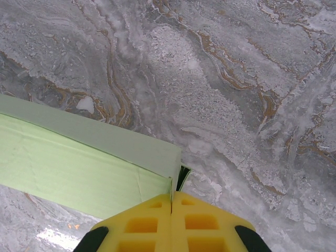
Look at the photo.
Needed: the hand-frame displacement taking the fingertips to the paper box @ (79, 174).
A: 1.8 inches to the right; 0.3 inches up; 0.5 inches forward
B: 1.8 inches to the left; 0.3 inches up; 0.5 inches forward
B
